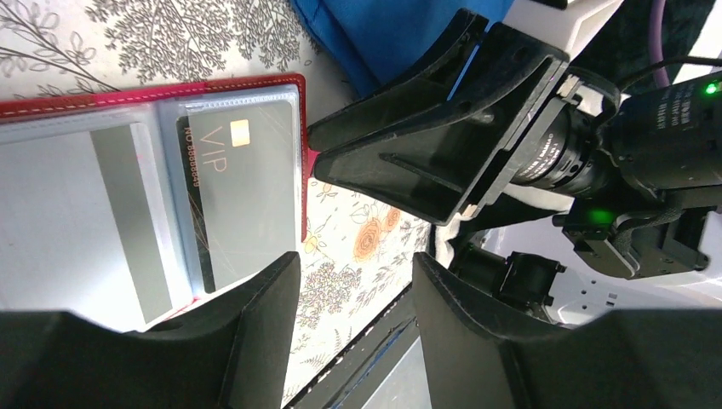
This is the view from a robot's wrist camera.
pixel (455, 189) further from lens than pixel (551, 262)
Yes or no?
No
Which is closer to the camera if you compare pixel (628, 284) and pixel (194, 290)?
Pixel (194, 290)
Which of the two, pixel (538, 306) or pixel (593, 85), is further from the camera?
Pixel (538, 306)
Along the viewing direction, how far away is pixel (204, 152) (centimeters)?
14.9 cm
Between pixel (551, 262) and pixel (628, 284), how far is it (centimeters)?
8.7 cm
